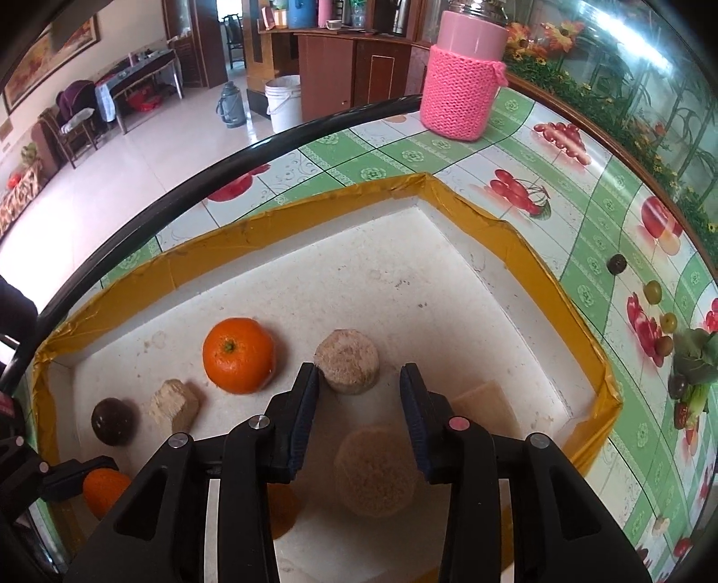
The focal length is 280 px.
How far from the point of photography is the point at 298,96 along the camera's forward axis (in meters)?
1.279

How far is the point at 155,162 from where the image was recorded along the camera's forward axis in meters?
1.454

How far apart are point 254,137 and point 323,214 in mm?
1857

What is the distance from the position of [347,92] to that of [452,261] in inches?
50.78

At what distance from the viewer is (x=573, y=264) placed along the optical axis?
178 mm

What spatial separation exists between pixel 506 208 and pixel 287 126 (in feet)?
5.651

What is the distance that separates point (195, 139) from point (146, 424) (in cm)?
222.5

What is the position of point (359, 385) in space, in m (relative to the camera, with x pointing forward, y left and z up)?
(0.117, -0.001, -0.038)

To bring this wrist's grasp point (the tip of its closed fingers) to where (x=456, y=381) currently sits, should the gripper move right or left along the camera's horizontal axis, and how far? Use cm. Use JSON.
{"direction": "right", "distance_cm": 5.0}

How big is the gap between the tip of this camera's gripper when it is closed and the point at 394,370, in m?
0.018

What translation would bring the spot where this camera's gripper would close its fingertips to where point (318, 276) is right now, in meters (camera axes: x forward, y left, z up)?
(0.025, 0.023, 0.049)

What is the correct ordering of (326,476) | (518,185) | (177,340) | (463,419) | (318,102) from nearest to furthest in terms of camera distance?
(463,419) → (326,476) → (177,340) → (518,185) → (318,102)

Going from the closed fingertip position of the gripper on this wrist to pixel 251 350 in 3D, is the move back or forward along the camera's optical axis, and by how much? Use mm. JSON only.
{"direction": "back", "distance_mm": 22}

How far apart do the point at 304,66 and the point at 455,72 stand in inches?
54.54

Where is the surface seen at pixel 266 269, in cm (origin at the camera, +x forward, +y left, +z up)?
(15.4, 5.2, 1.7)

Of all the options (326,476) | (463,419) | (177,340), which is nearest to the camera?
(463,419)

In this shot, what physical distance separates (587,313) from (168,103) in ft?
12.884

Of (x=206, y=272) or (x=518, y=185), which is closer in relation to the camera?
(x=206, y=272)

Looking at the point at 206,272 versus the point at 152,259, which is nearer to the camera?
the point at 152,259

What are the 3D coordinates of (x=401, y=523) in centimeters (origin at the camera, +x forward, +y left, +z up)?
(9.5, -2.1, -10.4)

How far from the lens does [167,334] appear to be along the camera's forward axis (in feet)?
0.430

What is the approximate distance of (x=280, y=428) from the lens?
0.076m

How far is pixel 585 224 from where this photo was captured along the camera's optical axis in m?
0.208

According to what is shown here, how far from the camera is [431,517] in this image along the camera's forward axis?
9.6 cm

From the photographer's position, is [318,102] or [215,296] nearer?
[215,296]

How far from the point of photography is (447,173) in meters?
0.216

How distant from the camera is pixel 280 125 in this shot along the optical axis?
147.1 cm
